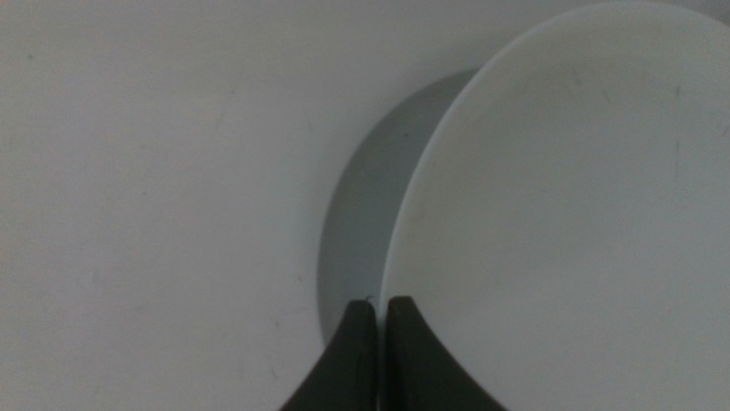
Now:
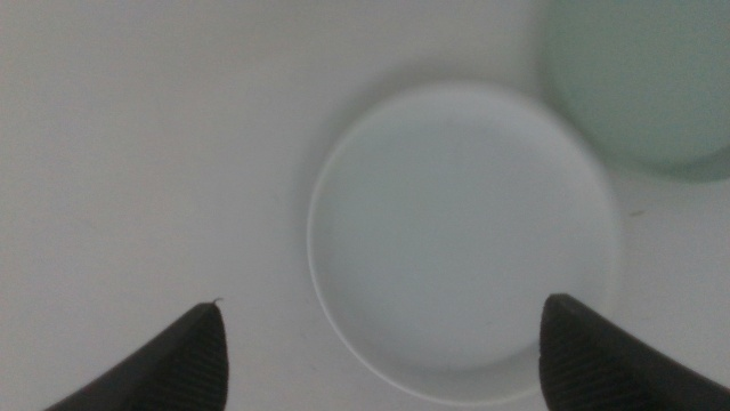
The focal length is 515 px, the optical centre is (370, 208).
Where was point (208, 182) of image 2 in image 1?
[219, 59]
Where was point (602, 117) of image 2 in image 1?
out of view
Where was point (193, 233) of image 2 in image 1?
[171, 125]
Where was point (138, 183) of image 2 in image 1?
[115, 17]
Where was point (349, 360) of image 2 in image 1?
hidden
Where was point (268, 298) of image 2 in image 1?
[246, 259]
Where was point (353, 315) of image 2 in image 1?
hidden
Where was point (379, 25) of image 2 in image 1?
out of view
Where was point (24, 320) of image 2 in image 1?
out of view
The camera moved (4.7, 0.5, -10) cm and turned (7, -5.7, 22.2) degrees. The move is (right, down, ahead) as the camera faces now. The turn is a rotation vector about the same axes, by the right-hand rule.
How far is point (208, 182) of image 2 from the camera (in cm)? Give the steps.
Match in image 1: (219, 59)
Lens distortion: small
Without the rotation = (219, 59) rotated by (-7, 5.7, -22.2) degrees = (244, 181)
Shift in x = 244 - 208 = 36 px
Pixels from centre = 244 - 370 = -126 px
Depth = (focal length * move right - pixels from centre * move ahead) / shift = (515 * 4.7 - (-126) * (-10)) / 36 = (2420.5 - 1260) / 36 = 1160.5 / 36 = 32.2 cm
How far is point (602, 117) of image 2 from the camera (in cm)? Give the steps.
Match in image 1: out of view, so can't triangulate
Depth ~ 35.2 cm
